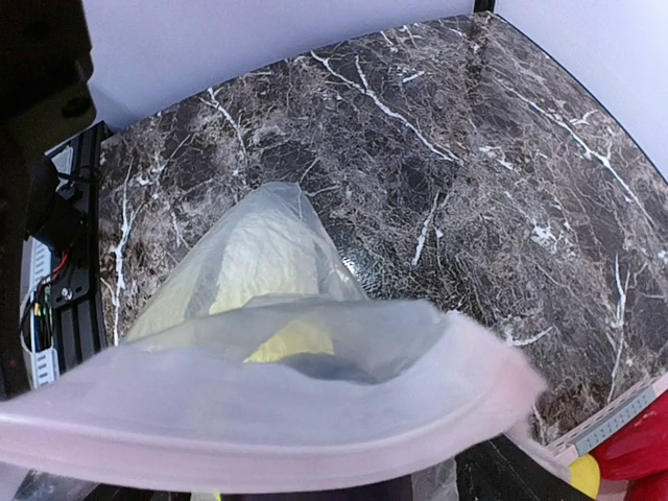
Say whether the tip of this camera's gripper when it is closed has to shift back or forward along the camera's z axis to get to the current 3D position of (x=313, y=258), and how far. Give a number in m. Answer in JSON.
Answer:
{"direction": "forward", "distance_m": 0.230}

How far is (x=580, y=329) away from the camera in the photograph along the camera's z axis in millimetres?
269

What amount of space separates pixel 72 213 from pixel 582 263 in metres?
0.572

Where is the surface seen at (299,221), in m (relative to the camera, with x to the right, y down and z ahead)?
(-0.024, -0.028, 0.344)

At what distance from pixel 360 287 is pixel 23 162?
27.8cm

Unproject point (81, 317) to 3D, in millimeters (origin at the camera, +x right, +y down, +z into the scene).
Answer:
(-274, 76, 336)

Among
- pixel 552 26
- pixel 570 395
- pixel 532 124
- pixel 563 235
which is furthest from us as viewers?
pixel 552 26

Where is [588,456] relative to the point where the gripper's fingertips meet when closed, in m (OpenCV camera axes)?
(0.194, 0.099, 0.089)

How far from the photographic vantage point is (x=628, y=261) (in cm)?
28.6

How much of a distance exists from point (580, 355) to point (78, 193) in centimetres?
61.5

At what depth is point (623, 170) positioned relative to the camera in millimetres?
331

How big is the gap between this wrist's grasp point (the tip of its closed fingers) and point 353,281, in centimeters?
22.8

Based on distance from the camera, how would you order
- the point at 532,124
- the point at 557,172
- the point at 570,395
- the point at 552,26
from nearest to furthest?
the point at 570,395
the point at 557,172
the point at 532,124
the point at 552,26

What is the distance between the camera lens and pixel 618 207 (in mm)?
313

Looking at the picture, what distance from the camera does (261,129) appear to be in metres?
0.416

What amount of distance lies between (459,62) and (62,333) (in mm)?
626

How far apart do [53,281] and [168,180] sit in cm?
19.6

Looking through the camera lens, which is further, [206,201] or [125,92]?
[125,92]

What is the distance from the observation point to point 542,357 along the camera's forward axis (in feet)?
0.873

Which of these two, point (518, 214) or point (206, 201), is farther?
point (206, 201)

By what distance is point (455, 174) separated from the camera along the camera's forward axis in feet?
1.165

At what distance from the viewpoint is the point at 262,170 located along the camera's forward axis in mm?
388

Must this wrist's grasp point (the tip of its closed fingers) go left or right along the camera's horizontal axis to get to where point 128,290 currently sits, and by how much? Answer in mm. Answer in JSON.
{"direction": "left", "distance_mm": 210}

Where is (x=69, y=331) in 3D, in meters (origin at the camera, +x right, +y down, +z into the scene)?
(-0.292, 0.092, 0.331)

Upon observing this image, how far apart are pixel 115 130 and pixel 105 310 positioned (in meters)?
0.337

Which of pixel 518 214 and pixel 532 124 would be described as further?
pixel 532 124

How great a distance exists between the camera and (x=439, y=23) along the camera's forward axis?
485 mm
